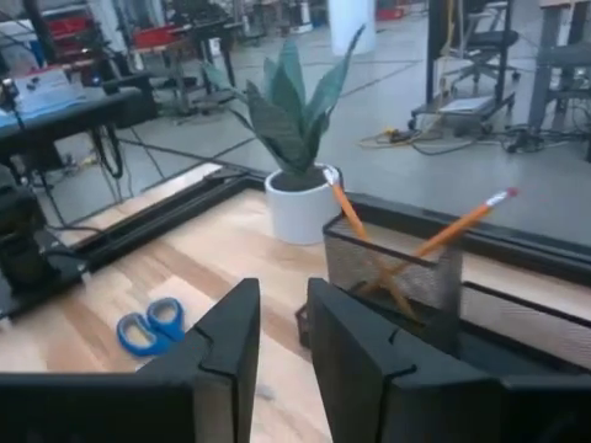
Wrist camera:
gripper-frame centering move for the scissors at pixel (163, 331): 9.6 centimeters to the left, 19.4 centimeters down.
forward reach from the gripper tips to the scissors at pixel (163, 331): 25.1 centimeters.
